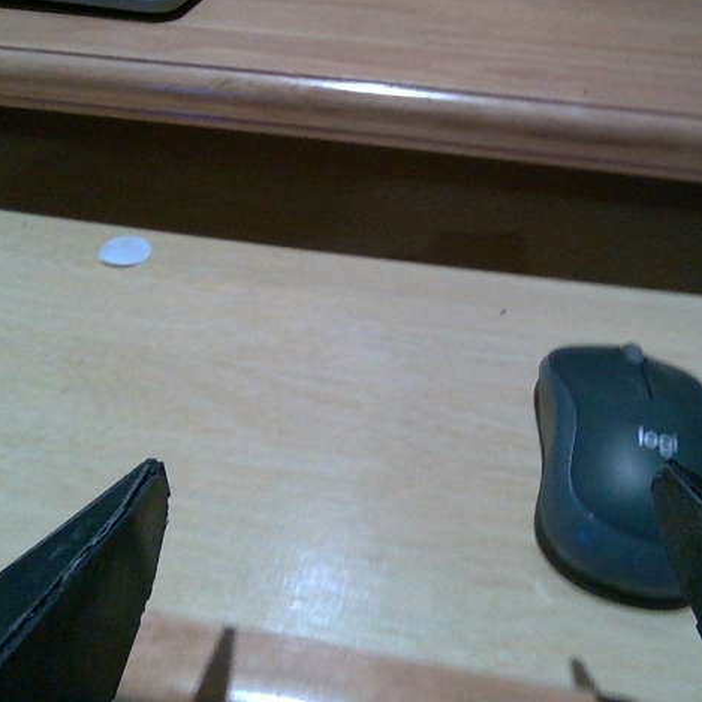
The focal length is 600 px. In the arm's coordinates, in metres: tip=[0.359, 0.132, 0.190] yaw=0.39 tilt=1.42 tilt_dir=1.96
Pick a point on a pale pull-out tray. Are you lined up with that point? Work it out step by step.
Pale pull-out tray: pixel (297, 386)
Where the gripper would land, going straight down: (384, 690)
Gap right in the picture ≈ -0.032 m
Gap up in the picture ≈ 0.109 m
Picture right, in the arm's axes = (cos(yaw), sin(yaw)) = (cos(0.39), sin(0.39)) = (0.925, 0.380)
Picture up, in the arm's axes = (-sin(yaw), cos(yaw)) = (-0.380, 0.925)
Move = gap right * picture right + gap up * picture up = -0.032 * (0.925, 0.380) + 0.109 * (-0.380, 0.925) = (-0.071, 0.089) m
Goal = tip + move = (0.359, 0.132) + (-0.071, 0.089) = (0.288, 0.221) m
Length of the move = sqrt((-0.071)^2 + 0.089^2) = 0.114 m
Lined up (within 0.02 m)? 0.114 >= 0.02, so no
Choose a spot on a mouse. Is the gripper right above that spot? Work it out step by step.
Mouse: pixel (626, 460)
Where the gripper would land, going straight down: (384, 690)
Gap right in the picture ≈ 0.070 m
Gap up in the picture ≈ 0.049 m
Picture right, in the arm's axes = (cos(yaw), sin(yaw)) = (cos(0.39), sin(0.39)) = (0.925, 0.380)
Picture up, in the arm's axes = (-sin(yaw), cos(yaw)) = (-0.380, 0.925)
Move = gap right * picture right + gap up * picture up = 0.070 * (0.925, 0.380) + 0.049 * (-0.380, 0.925) = (0.046, 0.072) m
Goal = tip + move = (0.359, 0.132) + (0.046, 0.072) = (0.405, 0.204) m
Length of the move = sqrt(0.046^2 + 0.072^2) = 0.085 m
Lined up (within 0.02 m)? 0.085 >= 0.02, so no
